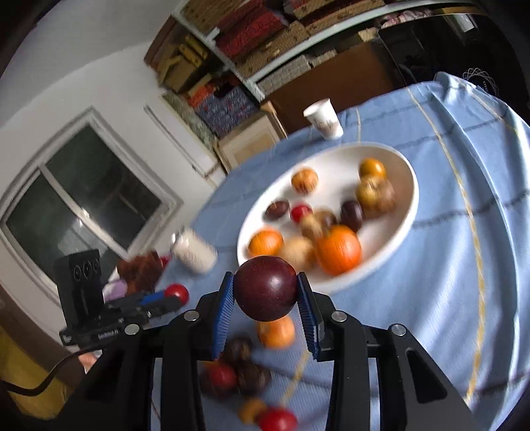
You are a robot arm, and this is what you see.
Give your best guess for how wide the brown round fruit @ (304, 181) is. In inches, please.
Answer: Around 1.7 inches, I'd say.
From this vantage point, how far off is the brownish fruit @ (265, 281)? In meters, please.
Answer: Approximately 0.107 meters.
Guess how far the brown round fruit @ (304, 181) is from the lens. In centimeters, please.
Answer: Maybe 30.5 centimeters.
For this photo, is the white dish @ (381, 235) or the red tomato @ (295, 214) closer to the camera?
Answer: The white dish is in front.
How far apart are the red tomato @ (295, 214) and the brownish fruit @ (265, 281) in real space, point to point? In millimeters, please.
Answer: Looks like 174 millimeters.
